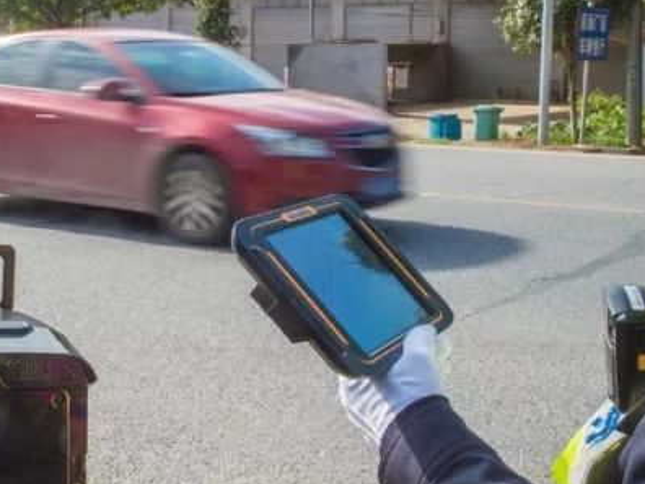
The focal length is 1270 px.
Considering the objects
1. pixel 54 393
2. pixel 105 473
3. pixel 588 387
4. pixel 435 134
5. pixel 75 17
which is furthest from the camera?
pixel 75 17

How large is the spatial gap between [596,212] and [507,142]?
1050 centimetres

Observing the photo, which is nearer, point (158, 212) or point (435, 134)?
point (158, 212)

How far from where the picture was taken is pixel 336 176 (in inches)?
337

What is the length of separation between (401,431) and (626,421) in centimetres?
23

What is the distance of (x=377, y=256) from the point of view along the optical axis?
1471mm

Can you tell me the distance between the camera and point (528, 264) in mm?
8157

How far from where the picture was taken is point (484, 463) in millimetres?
1301

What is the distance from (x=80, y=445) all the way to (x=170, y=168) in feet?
23.8

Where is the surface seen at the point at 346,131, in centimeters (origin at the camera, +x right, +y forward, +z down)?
(15, 863, -75)

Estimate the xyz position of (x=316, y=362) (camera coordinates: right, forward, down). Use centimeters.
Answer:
(-3, 602, 57)

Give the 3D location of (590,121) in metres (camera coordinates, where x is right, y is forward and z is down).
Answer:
(4.67, 22.59, -2.12)

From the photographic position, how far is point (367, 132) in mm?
8721

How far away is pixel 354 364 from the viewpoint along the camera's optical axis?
1.35 m

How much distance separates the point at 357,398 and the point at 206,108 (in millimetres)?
7565

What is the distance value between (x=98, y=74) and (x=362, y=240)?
328 inches

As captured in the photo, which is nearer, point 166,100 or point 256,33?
point 166,100

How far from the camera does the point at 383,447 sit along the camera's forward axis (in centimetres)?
136

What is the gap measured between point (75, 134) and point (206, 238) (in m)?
1.48

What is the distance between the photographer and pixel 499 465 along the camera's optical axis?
131cm

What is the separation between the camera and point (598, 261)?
27.2 feet

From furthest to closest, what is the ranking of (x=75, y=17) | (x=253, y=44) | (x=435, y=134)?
(x=253, y=44) > (x=75, y=17) > (x=435, y=134)

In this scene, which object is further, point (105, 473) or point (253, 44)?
point (253, 44)
